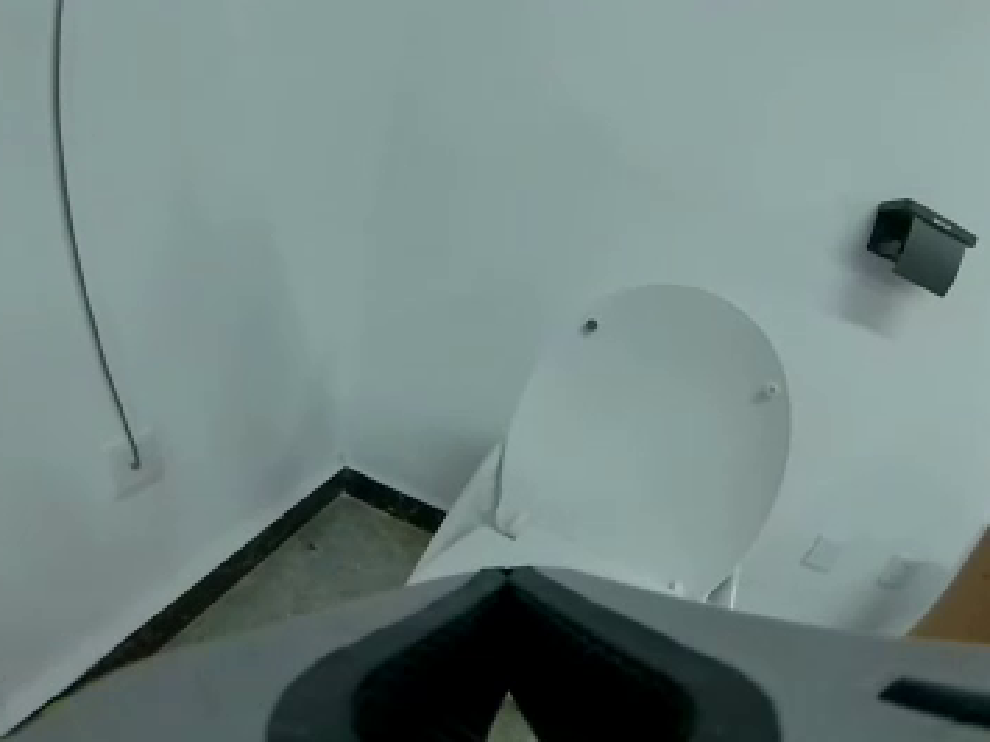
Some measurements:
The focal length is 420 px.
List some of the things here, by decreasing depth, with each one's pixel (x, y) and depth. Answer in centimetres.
1. white toilet: [645, 444]; 55.7 cm
2. white wall socket: [124, 475]; 51.0 cm

